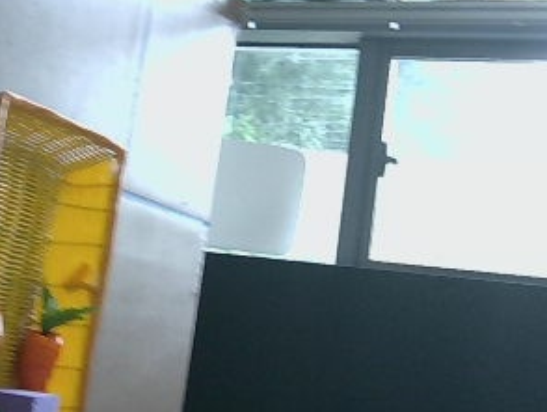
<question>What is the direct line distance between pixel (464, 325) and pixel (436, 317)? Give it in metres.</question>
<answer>0.044 m or so.</answer>
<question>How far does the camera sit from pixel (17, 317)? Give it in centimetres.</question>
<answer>I'd say 75.8 cm.</answer>
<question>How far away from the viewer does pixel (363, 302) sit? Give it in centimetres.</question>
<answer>About 143.0 cm.</answer>
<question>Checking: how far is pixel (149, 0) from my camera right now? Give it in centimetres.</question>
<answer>Around 95.9 cm.</answer>
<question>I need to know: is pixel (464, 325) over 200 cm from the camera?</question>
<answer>Nope</answer>
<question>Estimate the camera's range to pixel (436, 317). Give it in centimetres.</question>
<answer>Close to 142.0 cm.</answer>
